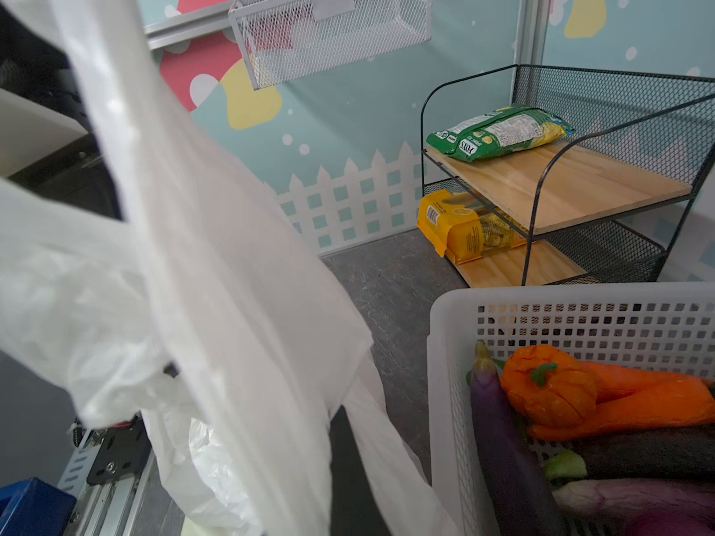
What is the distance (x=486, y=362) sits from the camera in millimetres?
337

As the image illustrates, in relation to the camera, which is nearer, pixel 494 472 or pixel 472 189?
pixel 494 472

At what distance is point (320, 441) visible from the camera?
7.5 centimetres

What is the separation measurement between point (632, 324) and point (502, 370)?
0.126 meters

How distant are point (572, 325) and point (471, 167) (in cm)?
22.4

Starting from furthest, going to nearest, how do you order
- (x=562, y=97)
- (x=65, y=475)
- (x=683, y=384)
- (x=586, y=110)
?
(x=562, y=97) > (x=586, y=110) > (x=65, y=475) > (x=683, y=384)

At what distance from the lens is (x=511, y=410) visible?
30.6cm

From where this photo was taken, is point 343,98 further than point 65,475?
Yes

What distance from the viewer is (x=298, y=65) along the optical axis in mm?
395

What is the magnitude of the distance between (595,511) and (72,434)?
2.056 feet

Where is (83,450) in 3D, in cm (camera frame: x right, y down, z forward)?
(-38.3, 23.8, 39.0)

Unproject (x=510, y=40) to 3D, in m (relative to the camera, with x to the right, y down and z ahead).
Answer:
(0.278, -0.395, 0.571)

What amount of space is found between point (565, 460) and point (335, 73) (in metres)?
0.589

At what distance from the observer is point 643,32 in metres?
0.424

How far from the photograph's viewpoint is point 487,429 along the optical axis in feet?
0.953

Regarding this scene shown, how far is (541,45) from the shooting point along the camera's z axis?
1.848 feet

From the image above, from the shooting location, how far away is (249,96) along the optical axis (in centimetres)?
51.7
